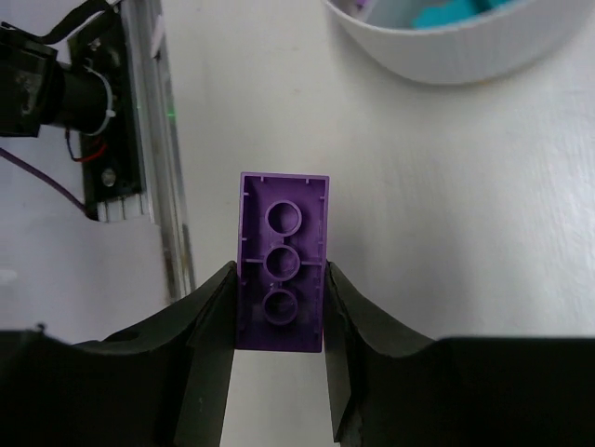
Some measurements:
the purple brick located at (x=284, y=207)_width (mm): 32
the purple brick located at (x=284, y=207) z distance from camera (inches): 5.5
